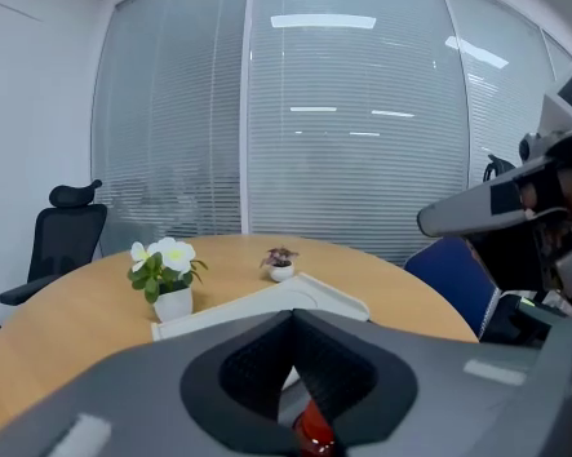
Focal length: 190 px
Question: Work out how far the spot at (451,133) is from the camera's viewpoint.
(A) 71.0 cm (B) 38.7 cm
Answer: (A) 71.0 cm

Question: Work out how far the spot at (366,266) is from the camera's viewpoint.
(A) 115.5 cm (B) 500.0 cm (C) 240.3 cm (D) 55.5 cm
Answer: (D) 55.5 cm

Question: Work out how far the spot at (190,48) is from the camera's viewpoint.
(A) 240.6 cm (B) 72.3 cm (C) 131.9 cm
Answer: (B) 72.3 cm

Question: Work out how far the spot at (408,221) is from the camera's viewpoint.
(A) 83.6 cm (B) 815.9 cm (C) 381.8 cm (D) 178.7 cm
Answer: (A) 83.6 cm

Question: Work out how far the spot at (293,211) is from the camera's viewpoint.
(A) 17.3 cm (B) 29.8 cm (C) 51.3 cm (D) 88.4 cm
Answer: (D) 88.4 cm

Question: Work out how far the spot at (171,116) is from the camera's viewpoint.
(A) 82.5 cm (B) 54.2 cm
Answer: (A) 82.5 cm

